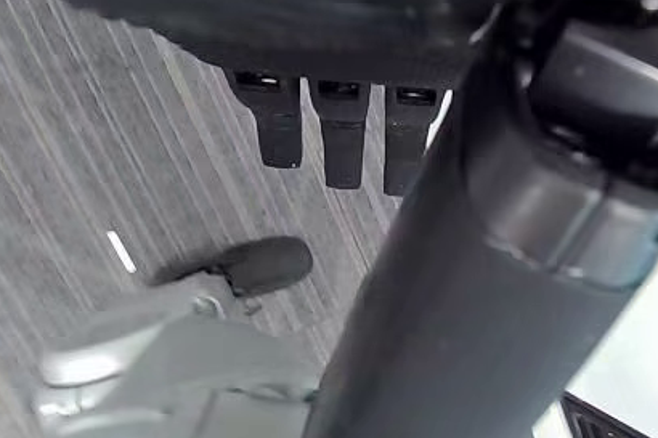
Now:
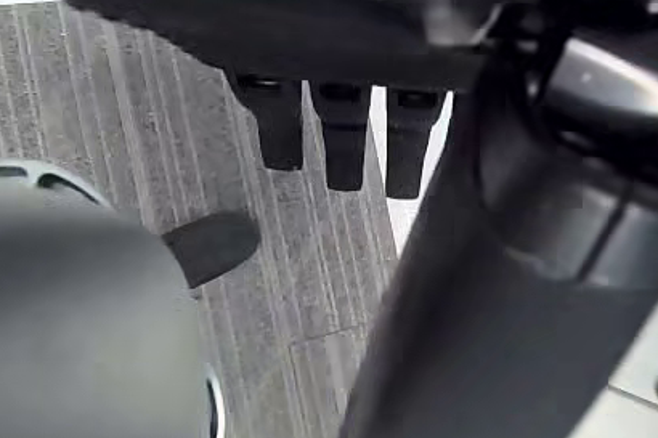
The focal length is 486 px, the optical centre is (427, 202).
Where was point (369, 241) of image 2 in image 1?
hidden
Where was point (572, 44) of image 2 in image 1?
moved
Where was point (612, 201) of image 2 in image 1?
moved
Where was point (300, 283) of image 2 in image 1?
hidden
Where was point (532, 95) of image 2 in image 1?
on the gripper
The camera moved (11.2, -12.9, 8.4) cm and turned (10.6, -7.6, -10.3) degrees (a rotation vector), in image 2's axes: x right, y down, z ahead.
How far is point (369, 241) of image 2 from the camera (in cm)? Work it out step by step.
Match in image 1: hidden, so can't triangulate
Depth ≈ 60.1 cm
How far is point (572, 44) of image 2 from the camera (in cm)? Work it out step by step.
Match in image 1: it moved, so can't triangulate
Depth ≈ 5.4 cm
